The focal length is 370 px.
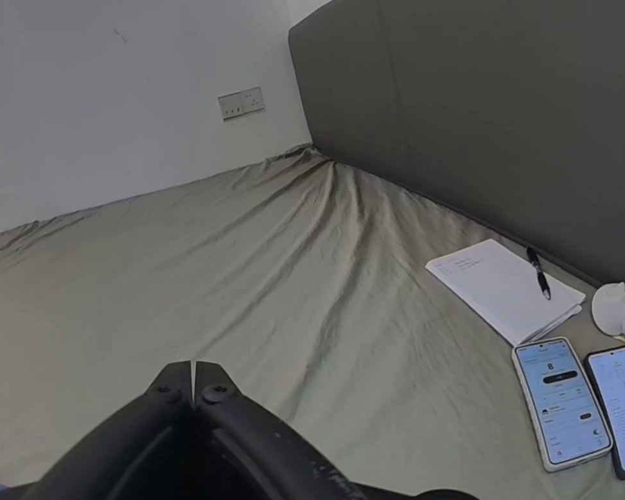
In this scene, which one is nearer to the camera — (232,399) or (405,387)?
(232,399)

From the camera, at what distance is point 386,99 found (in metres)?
0.819

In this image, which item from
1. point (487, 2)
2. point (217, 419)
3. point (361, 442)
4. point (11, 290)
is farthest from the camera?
point (11, 290)

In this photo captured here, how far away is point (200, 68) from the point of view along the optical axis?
4.127 feet

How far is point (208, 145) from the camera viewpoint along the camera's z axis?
4.544 feet

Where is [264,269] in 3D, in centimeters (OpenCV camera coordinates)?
(-8.7, 3.6, 67.5)

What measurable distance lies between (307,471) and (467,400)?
1.174 ft

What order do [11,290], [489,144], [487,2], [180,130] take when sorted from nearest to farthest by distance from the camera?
[487,2] < [489,144] < [11,290] < [180,130]

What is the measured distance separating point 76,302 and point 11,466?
16.04 inches

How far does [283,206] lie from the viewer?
0.959m

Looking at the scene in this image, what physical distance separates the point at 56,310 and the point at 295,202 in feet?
2.100

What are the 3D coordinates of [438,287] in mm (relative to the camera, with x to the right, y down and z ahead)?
(189, 57, 535)

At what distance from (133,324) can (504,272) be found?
1.969ft

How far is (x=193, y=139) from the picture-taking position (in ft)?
4.445

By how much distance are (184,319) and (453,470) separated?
444 mm

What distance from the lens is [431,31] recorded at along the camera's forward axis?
1.877ft

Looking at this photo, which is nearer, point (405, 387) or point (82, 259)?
point (405, 387)

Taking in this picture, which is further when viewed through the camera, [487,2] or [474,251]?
[474,251]

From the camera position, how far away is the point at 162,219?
1025 mm

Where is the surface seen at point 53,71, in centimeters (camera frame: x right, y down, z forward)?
(-97.2, -69.8, 104.5)

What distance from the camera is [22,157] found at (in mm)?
1121

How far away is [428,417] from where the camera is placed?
34.9 centimetres

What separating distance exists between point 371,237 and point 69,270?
2.383 ft
